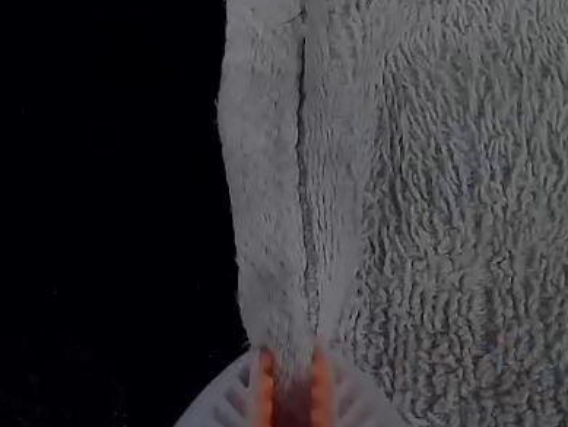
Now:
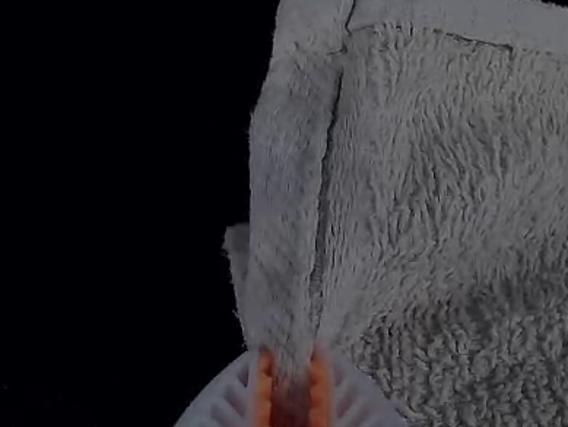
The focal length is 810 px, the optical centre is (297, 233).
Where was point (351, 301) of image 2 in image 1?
moved
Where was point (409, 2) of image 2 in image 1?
moved
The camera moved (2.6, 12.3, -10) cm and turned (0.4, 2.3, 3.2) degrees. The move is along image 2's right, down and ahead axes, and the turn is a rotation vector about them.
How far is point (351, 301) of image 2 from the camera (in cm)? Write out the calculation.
Match in image 1: it moved, so can't triangulate
Estimated depth ≈ 14.9 cm
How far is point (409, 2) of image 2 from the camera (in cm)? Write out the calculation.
Match in image 1: it moved, so can't triangulate
Estimated depth ≈ 16.2 cm
